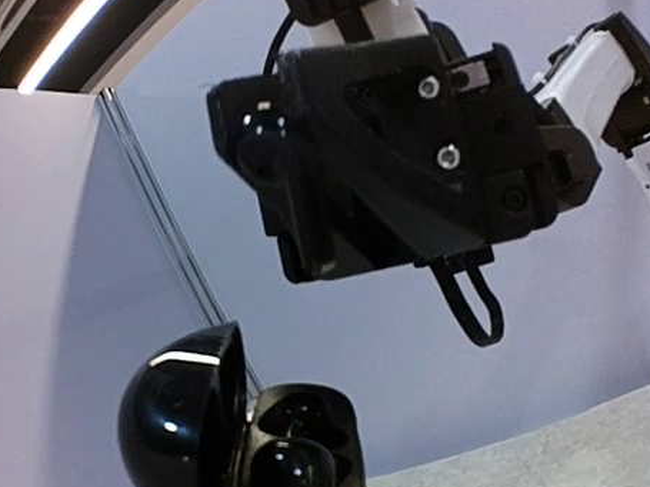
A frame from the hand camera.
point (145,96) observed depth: 0.937 metres
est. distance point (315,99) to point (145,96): 0.974 metres
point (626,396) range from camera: 0.606 metres
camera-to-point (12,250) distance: 0.632 metres
